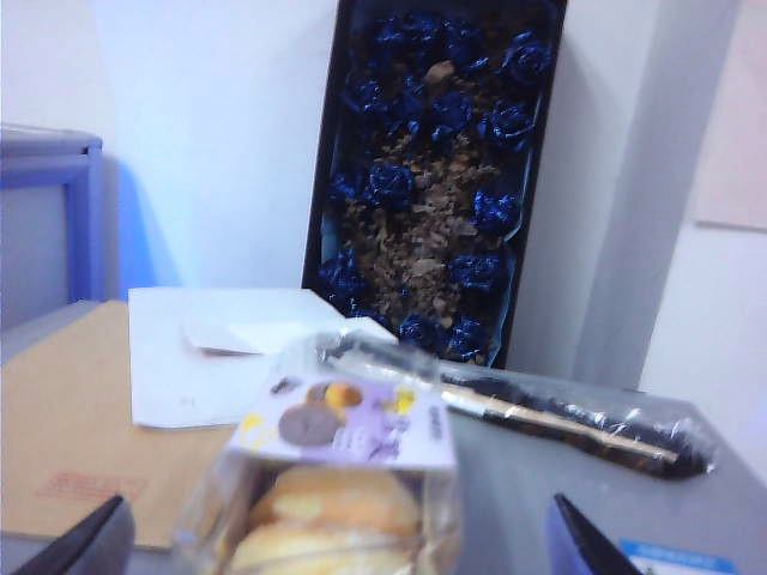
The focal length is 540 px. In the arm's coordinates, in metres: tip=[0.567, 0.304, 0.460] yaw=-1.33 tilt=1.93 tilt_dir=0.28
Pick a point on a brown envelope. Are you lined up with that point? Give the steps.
Brown envelope: pixel (60, 431)
Going straight down, the gripper lands: below the picture
Offset right in the picture ≈ -0.131 m
Offset up in the picture ≈ 0.133 m
Picture right, in the arm's axes = (cos(yaw), sin(yaw)) = (cos(-1.33), sin(-1.33)) = (0.238, -0.971)
Picture up, in the arm's axes = (-sin(yaw), cos(yaw)) = (0.971, 0.238)
Move = offset right × picture right + offset up × picture up = -0.131 × (0.238, -0.971) + 0.133 × (0.971, 0.238) = (0.098, 0.159) m
New position = tip + move = (0.567, 0.304) + (0.098, 0.159) = (0.665, 0.463) m
Distance to move = √(0.098² + 0.159²) = 0.187 m
Lined up (within 0.02 m)? 0.187 ≥ 0.02, so no
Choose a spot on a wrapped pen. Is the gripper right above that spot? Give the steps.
Wrapped pen: pixel (562, 427)
Going straight down, the gripper lands: below the picture
Offset right in the picture ≈ 0.105 m
Offset up in the picture ≈ 0.186 m
Picture right, in the arm's axes = (cos(yaw), sin(yaw)) = (cos(-1.33), sin(-1.33)) = (0.238, -0.971)
Picture up, in the arm's axes = (-sin(yaw), cos(yaw)) = (0.971, 0.238)
Move = offset right × picture right + offset up × picture up = 0.105 × (0.238, -0.971) + 0.186 × (0.971, 0.238) = (0.206, -0.058) m
New position = tip + move = (0.567, 0.304) + (0.206, -0.058) = (0.773, 0.246) m
Distance to move = √(0.206² + (-0.058)²) = 0.214 m
Lined up (within 0.02 m)? 0.214 ≥ 0.02, so no
